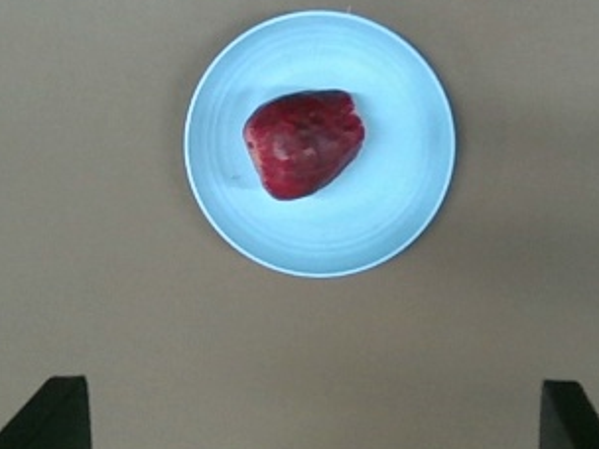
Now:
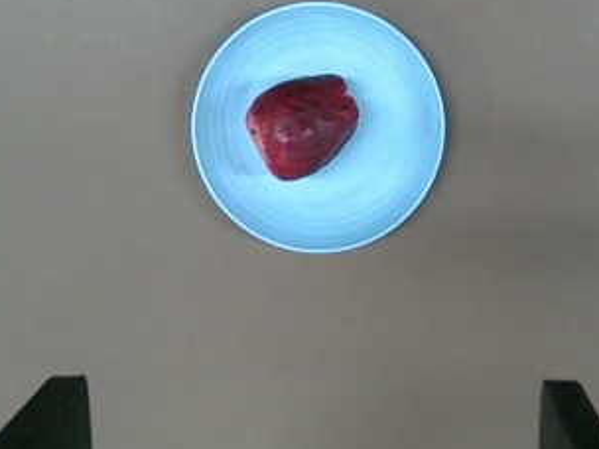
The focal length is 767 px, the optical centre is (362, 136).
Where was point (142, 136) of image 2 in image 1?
[132, 138]
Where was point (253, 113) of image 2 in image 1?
[252, 125]
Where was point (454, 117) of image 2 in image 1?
[464, 144]
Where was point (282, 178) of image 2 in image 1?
[278, 197]
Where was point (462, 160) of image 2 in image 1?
[468, 190]
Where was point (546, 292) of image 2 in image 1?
[545, 334]
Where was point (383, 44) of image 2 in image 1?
[396, 61]
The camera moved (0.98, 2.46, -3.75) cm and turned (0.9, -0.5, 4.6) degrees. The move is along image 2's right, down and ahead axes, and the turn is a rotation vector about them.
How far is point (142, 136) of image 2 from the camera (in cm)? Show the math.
Match in image 1: (132, 138)
Lens distortion: small
With the camera's turn undone = (132, 138) rotated by (-0.9, 0.5, -4.6) degrees = (141, 168)
Disparity in y = 168 - 136 = 32 px
Pixels from centre = 168 - 136 = 32 px
Depth = (focal length * move down - pixels from centre * move ahead) / disparity = (767 * 2.46 - 32 * (-3.75)) / 32 = (1886.82 - (-120)) / 32 = 2006.82 / 32 = 62.7 cm
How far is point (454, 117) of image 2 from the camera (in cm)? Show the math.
Match in image 1: (464, 144)
Lens distortion: small
With the camera's turn undone = (464, 144) rotated by (-0.9, 0.5, -4.6) degrees = (472, 148)
Disparity in y = 148 - 117 = 31 px
Pixels from centre = 148 - 136 = 12 px
Depth = (focal length * move down - pixels from centre * move ahead) / disparity = (767 * 2.46 - 12 * (-3.75)) / 31 = (1886.82 - (-45)) / 31 = 1931.82 / 31 = 62.3 cm
